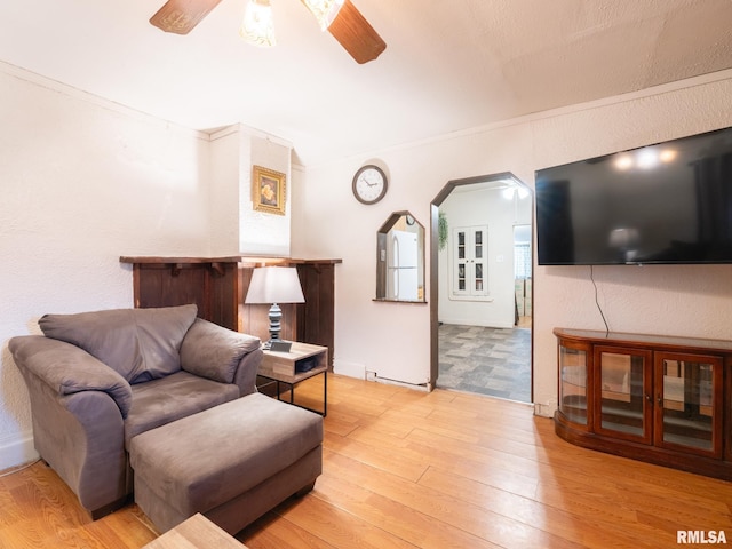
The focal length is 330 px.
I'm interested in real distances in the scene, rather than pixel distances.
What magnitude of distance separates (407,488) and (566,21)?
101 inches

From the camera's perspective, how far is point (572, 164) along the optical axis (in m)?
2.36

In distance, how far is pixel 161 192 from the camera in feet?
9.23

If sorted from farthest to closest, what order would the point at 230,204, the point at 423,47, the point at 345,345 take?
1. the point at 345,345
2. the point at 230,204
3. the point at 423,47

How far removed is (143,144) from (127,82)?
0.54m

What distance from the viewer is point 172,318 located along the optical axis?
2.42 meters

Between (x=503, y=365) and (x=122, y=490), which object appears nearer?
(x=122, y=490)

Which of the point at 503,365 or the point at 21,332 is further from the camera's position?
the point at 503,365

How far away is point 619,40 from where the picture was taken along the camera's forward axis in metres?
1.83

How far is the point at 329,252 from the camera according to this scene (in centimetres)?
383

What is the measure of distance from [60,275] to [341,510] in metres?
2.35

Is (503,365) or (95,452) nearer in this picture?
(95,452)

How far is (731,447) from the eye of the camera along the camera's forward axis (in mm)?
1851

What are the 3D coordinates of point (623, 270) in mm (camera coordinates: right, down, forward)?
(1874, -29, 2406)

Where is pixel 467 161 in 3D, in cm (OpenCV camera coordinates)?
(92, -102, 300)

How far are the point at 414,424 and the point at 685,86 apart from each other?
2995 mm

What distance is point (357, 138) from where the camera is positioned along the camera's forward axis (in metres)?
3.21

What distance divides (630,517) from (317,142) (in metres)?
3.49

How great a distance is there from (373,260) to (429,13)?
7.27ft

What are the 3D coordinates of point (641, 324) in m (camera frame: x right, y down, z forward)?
(1.96, 0.35, 2.36)

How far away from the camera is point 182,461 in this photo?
4.34 ft

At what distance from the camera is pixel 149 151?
2.72 meters

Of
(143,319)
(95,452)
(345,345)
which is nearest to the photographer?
(95,452)
